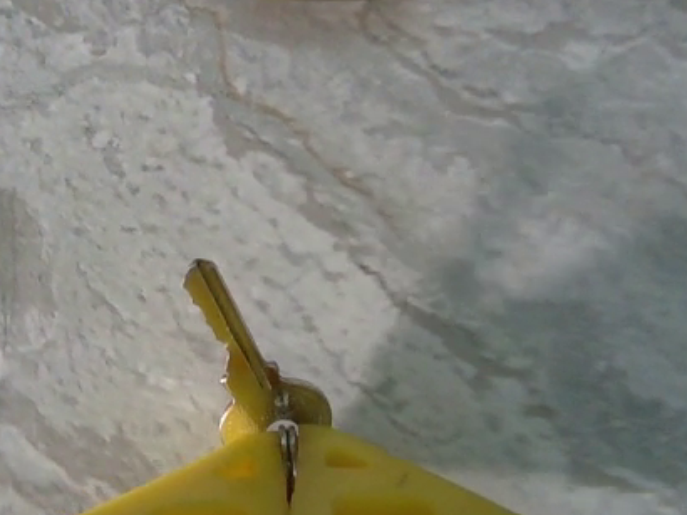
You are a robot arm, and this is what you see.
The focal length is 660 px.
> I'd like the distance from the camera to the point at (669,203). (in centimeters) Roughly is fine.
About 10 cm.
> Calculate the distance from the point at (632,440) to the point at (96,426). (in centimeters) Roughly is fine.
My estimate is 8 cm.
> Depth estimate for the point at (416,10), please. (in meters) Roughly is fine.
Somewhere near 0.10 m.
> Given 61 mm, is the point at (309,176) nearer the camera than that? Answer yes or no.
No
